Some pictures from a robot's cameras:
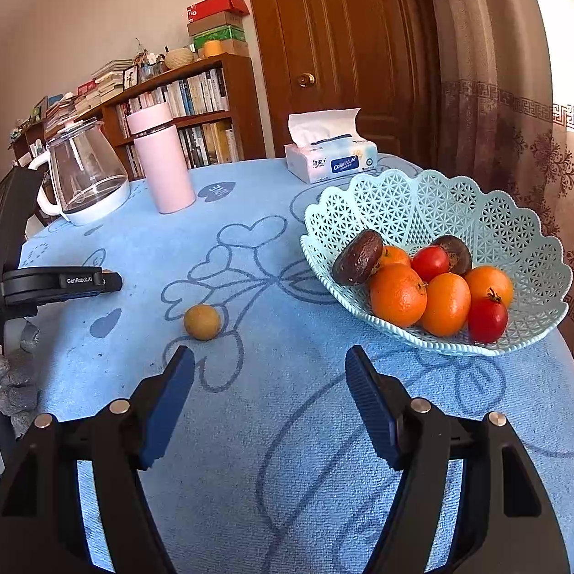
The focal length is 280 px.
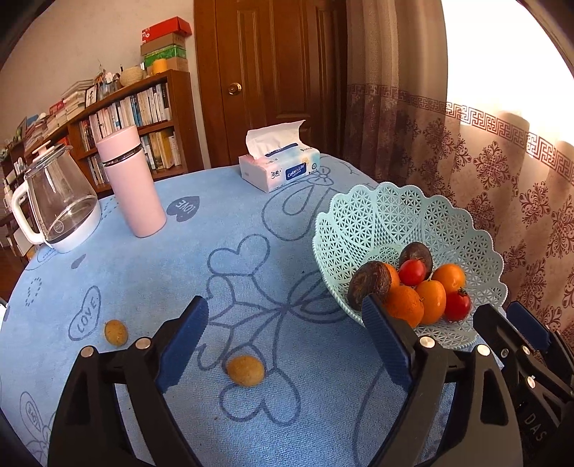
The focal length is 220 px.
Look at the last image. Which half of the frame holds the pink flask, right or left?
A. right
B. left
B.
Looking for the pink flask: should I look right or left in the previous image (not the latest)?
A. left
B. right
A.
